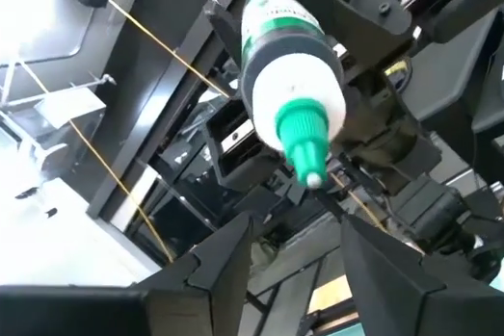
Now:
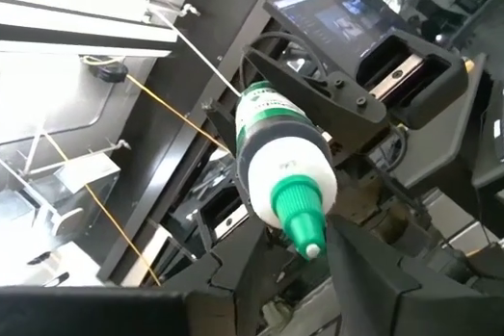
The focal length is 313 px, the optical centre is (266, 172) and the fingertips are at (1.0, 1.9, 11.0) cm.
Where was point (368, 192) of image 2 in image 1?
[379, 110]
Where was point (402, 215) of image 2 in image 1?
[411, 131]
